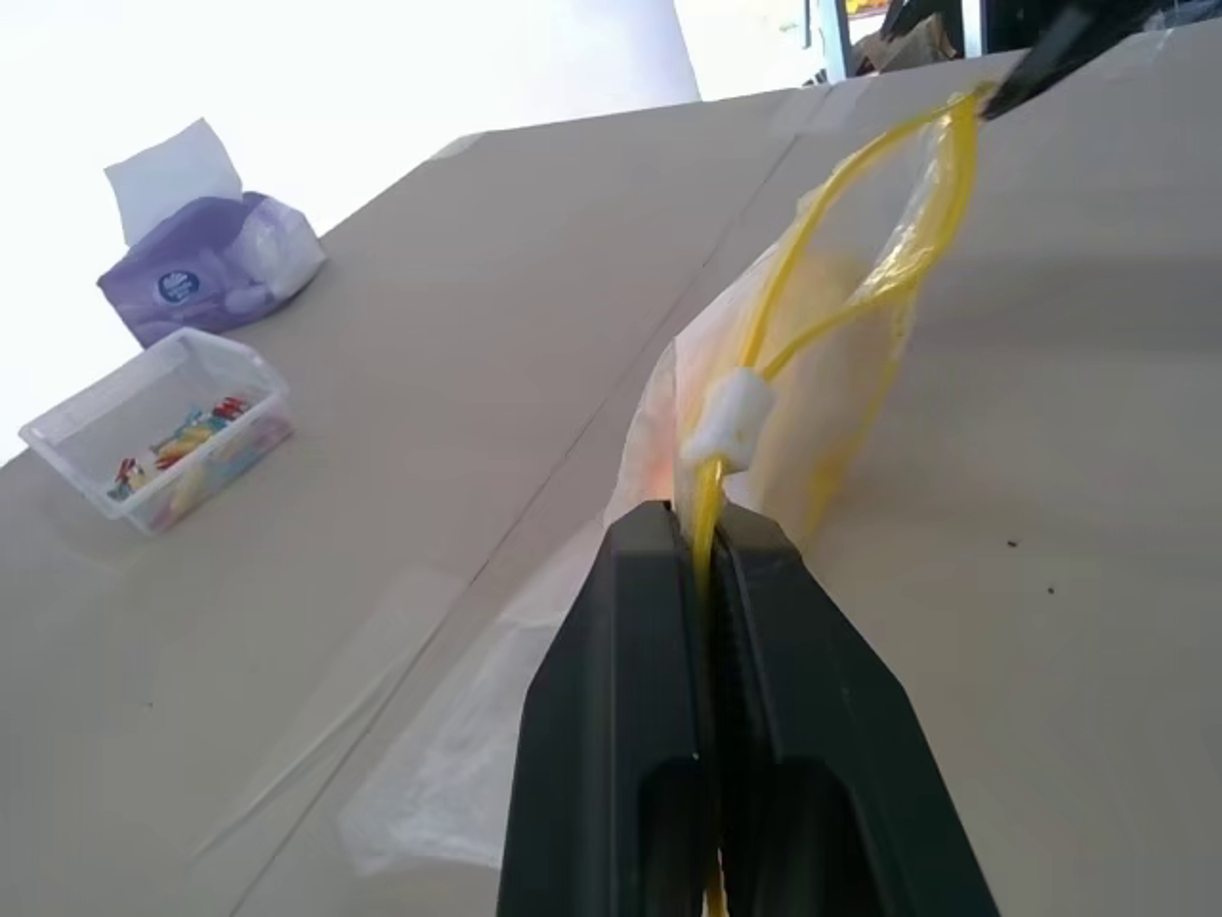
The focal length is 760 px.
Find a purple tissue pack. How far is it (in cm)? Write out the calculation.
Position in the image: (214, 266)
Edges: (149, 149), (240, 323)
Span in pixels = √((240 - 149)² + (323 - 149)²) = 196 px
Real span ≈ 14.9 cm
Distance from the camera = focal length · real span / span in pixels = 760 · 14.9 / 196 = 57.8 cm
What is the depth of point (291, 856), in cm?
23.2
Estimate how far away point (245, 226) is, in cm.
59.2
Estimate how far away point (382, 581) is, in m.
0.314
